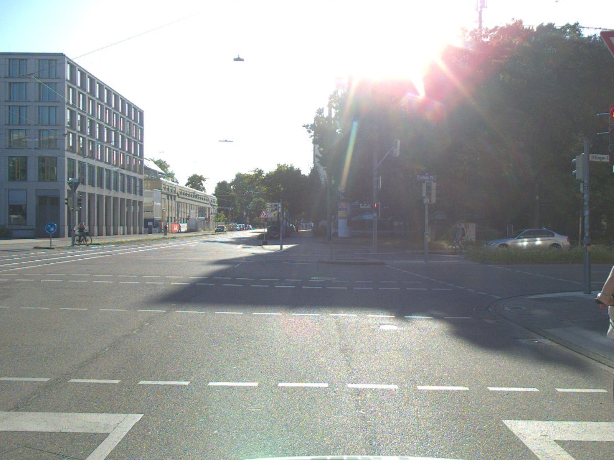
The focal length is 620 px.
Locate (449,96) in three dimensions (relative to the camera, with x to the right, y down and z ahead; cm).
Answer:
(973, -870, 4198)

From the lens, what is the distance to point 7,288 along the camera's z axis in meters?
14.6

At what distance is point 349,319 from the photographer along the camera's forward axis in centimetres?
1062

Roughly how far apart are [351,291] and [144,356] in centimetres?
842

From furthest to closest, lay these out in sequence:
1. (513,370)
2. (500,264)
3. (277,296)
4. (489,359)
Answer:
(500,264), (277,296), (489,359), (513,370)

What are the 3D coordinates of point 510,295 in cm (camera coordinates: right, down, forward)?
(491, 151, 1478)

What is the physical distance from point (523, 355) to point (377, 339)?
2034 millimetres

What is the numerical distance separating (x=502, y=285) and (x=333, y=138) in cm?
3253

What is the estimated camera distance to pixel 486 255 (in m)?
24.5

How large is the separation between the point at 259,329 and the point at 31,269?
47.5 ft

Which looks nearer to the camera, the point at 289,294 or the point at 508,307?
the point at 508,307

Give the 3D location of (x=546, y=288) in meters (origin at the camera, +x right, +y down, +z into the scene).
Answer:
(6.40, 1.49, 16.38)

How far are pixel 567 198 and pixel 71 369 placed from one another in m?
39.6

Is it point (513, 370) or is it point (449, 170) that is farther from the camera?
point (449, 170)

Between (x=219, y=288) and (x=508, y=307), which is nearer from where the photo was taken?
(x=508, y=307)

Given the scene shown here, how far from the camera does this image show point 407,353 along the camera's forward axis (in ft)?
26.1

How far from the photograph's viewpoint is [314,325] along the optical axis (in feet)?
32.7

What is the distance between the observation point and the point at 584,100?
42.8 metres

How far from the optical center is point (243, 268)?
21846 millimetres

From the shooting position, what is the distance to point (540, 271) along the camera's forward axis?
2086cm

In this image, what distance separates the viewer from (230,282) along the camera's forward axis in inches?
671

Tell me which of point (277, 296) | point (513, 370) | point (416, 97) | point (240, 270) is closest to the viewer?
point (513, 370)

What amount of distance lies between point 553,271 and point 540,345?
13034 mm
